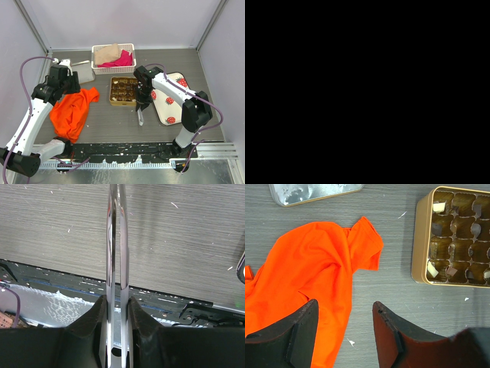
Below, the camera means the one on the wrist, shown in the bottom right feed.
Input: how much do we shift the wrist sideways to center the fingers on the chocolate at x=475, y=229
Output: It's 26.1 cm to the right.
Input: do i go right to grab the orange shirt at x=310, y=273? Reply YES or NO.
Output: NO
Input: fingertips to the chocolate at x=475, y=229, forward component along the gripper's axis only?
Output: About 22.5 cm along the axis.
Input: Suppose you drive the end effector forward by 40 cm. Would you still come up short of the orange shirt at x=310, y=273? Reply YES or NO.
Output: NO
